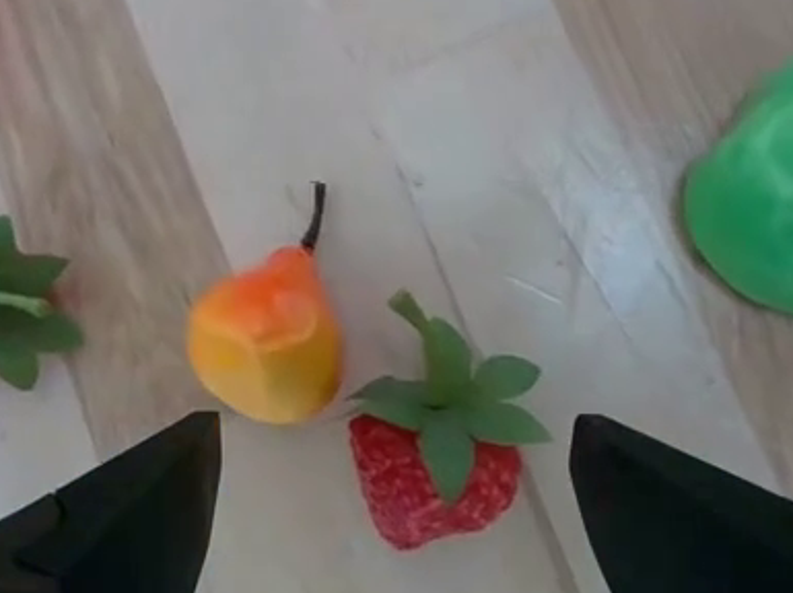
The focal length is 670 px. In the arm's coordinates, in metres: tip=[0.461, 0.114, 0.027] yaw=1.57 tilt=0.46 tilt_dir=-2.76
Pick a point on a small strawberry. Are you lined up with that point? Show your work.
Small strawberry: at (441, 429)
Where the gripper would land: (403, 435)
Gap right in the picture ≈ 0.007 m
Gap up in the picture ≈ 0.001 m
Picture right, in the arm's axes = (cos(yaw), sin(yaw)) = (cos(1.57), sin(1.57)) = (0.001, 1.000)
Picture up, in the arm's axes = (-sin(yaw), cos(yaw)) = (-1.000, 0.001)
Move = gap right × picture right + gap up × picture up = 0.007 × (0.001, 1.000) + 0.001 × (-1.000, 0.001) = (-0.001, 0.007) m
New position = tip + move = (0.461, 0.114) + (-0.001, 0.007) = (0.460, 0.121) m
Distance to move = √((-0.001)² + 0.007²) = 0.007 m
Lined up (within 0.02 m)? 0.007 < 0.02, so yes
